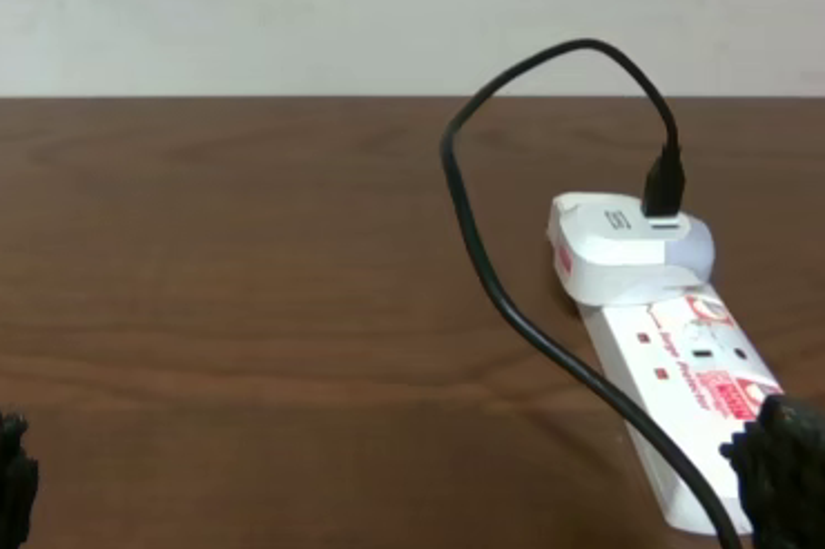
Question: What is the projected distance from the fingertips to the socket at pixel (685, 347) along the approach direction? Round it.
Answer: 19cm

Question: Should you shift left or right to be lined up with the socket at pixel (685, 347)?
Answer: right

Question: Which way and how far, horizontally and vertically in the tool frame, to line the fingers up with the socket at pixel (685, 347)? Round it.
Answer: right 14cm / down 11cm

